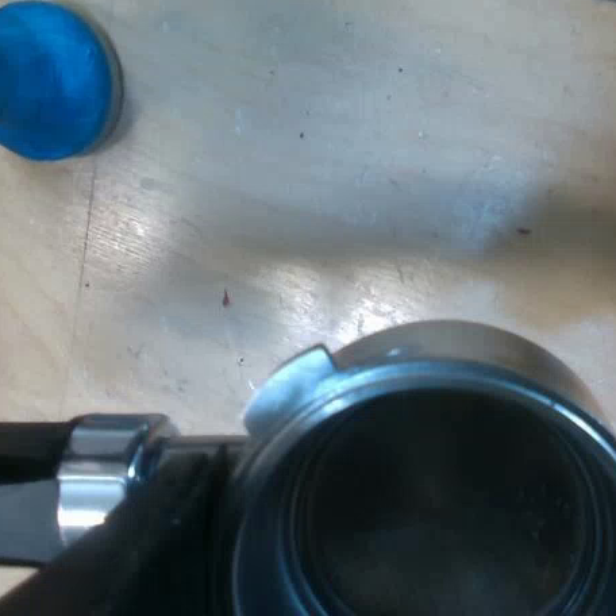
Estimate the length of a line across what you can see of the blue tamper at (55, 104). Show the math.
Actual span ≈ 4.8 cm
Edge pixels: (55, 3), (55, 160)
Span in pixels = 160 - 3 = 157 px
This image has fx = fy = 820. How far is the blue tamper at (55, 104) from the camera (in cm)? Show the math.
Distance from the camera = focal length · actual span / span in pixels = 820 · 4.8 / 157 = 25.1 cm
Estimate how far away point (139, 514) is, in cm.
8.8
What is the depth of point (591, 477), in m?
0.120
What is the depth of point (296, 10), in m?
0.253
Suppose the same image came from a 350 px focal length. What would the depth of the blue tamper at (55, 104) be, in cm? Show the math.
Distance from the camera = focal length · actual span / span in pixels = 350 · 4.8 / 157 = 10.7 cm
